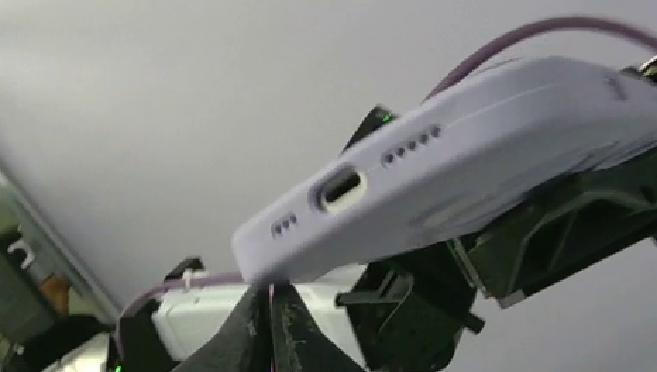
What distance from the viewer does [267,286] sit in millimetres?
139

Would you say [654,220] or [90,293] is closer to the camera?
[654,220]

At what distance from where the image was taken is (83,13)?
765 millimetres

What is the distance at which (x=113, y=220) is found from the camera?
0.824 m

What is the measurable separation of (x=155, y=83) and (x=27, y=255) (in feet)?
0.979

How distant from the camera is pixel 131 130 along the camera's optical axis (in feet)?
2.603

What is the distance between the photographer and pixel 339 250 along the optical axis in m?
0.145

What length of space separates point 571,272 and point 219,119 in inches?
23.15

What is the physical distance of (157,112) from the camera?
784mm

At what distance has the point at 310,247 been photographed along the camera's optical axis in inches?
5.42

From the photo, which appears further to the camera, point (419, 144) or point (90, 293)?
point (90, 293)

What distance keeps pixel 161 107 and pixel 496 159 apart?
706mm

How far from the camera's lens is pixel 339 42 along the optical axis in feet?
2.445

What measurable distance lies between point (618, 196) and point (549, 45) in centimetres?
56.0

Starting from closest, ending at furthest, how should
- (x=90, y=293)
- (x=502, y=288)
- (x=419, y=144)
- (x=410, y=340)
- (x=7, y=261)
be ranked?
(x=419, y=144) → (x=502, y=288) → (x=410, y=340) → (x=7, y=261) → (x=90, y=293)

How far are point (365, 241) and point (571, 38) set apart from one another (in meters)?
0.655

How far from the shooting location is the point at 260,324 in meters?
0.112

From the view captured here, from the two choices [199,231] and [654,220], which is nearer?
[654,220]

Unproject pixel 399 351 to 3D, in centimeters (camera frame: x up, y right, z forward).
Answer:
(-10.1, 4.2, 36.9)

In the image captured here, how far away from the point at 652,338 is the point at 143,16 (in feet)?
2.488

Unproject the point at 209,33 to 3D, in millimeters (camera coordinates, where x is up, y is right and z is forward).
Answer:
(189, -149, 757)

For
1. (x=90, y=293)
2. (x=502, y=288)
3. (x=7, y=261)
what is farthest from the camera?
(x=90, y=293)

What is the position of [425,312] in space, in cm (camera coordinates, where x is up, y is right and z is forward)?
(-7.2, 5.4, 35.1)
